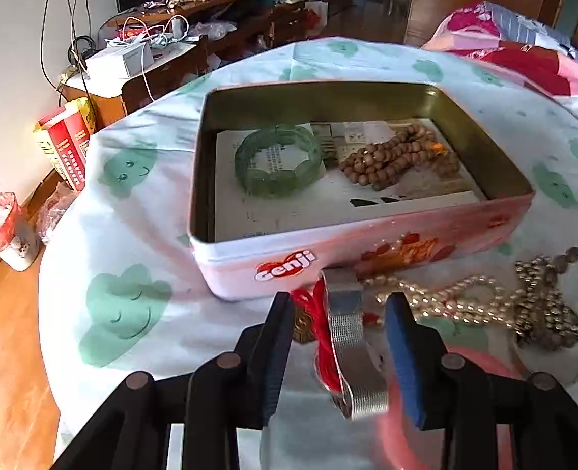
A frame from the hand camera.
The depth of the spot at pixel (271, 102) is 0.231 meters.
The camera sees the spot at pixel (166, 351) at a depth of 0.132 meters.
The camera's distance to the spot at pixel (328, 201) comes out to 0.201 meters.
The spot at pixel (257, 232) and the spot at pixel (166, 351) sit about 0.087 meters from each other.
Of the two, the spot at pixel (257, 232) and the spot at pixel (216, 421), the one nearest the camera is the spot at pixel (216, 421).
Of the spot at pixel (411, 264) and the spot at pixel (277, 416), the camera is farther from the spot at pixel (411, 264).
